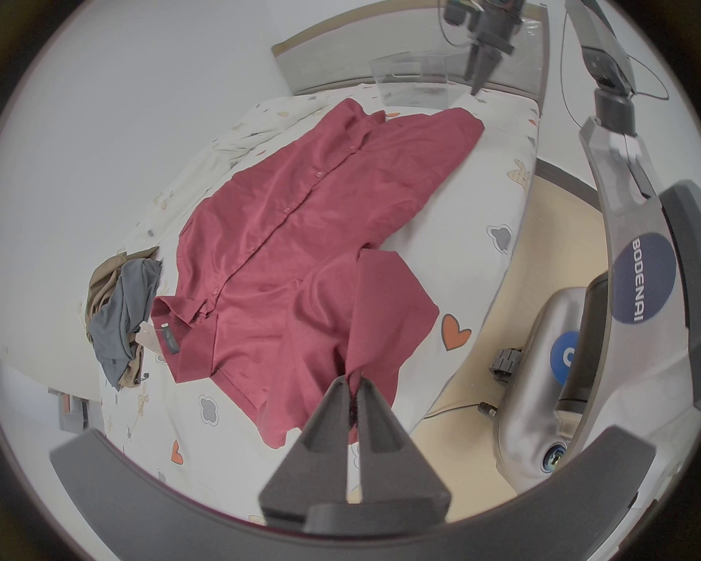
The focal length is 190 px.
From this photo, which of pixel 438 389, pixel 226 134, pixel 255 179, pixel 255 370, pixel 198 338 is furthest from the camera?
pixel 226 134

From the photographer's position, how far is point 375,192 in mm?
256

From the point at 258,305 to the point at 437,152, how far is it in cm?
35.4

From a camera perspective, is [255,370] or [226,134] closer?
[255,370]

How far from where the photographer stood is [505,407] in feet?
0.72

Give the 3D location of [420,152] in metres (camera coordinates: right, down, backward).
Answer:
(0.116, -0.215, -0.268)

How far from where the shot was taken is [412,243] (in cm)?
21.9

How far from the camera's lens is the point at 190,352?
0.652 ft

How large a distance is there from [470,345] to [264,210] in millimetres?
369

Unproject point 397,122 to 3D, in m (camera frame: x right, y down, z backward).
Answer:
(0.109, -0.371, -0.355)

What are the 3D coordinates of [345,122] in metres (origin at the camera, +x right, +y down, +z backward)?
(-0.011, -0.369, -0.359)

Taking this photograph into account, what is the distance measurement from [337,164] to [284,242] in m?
0.18

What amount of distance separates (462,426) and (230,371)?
20.25 inches

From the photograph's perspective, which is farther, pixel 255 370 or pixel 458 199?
pixel 458 199

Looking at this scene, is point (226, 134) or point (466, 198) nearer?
point (466, 198)

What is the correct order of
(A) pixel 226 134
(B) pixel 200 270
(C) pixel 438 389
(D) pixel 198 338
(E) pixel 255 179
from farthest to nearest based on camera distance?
1. (A) pixel 226 134
2. (E) pixel 255 179
3. (B) pixel 200 270
4. (D) pixel 198 338
5. (C) pixel 438 389

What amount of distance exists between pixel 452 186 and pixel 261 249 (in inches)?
12.03

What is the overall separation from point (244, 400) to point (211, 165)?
76.9 cm

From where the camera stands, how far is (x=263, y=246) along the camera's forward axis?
0.28 metres

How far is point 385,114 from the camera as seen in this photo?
1.324 feet

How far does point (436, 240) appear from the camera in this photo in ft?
0.69

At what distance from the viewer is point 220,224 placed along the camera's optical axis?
0.33 meters

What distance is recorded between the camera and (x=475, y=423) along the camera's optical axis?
34.0 centimetres
